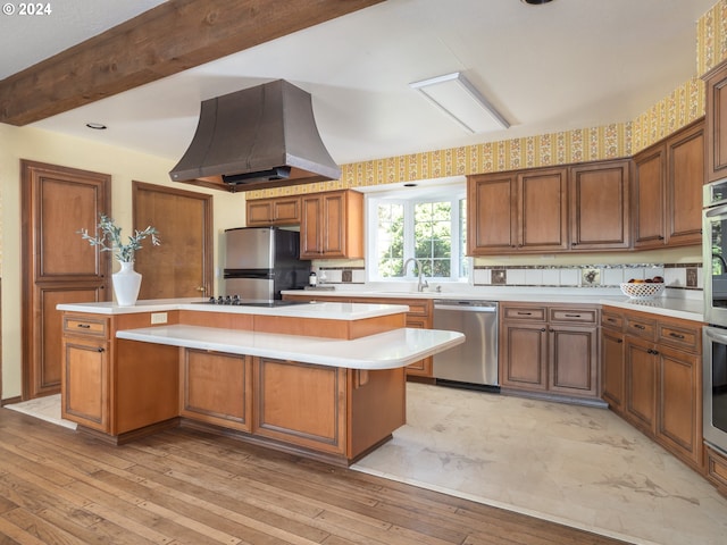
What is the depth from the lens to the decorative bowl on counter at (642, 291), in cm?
346.9
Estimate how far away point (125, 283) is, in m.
2.998
